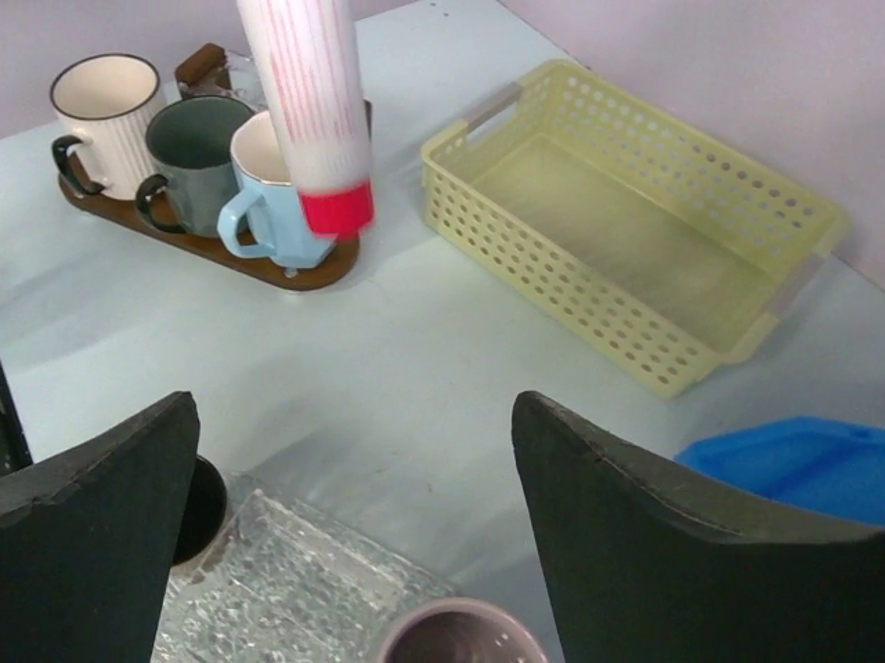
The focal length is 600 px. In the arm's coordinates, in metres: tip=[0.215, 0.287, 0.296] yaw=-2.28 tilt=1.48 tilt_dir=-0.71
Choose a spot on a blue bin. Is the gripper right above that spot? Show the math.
Blue bin: at (848, 470)
Spot straight below the gripper: (366, 605)
Offset right in the image ~ 0.301 m
Offset up in the image ~ 0.066 m
Image right, in the arm's axes = (cos(yaw), sin(yaw)) = (cos(-2.28), sin(-2.28)) = (-0.651, -0.759)
Image up, in the arm's axes = (-sin(yaw), cos(yaw)) = (0.759, -0.651)
Move = offset right * image right + offset up * image up = 0.301 * (-0.651, -0.759) + 0.066 * (0.759, -0.651) = (-0.146, -0.271) m
Target = tip + move = (0.215, 0.287) + (-0.146, -0.271) = (0.069, 0.016) m
Distance to move = sqrt((-0.146)**2 + (-0.271)**2) = 0.308 m
Lined up (within 0.02 m)? 0.308 >= 0.02, so no
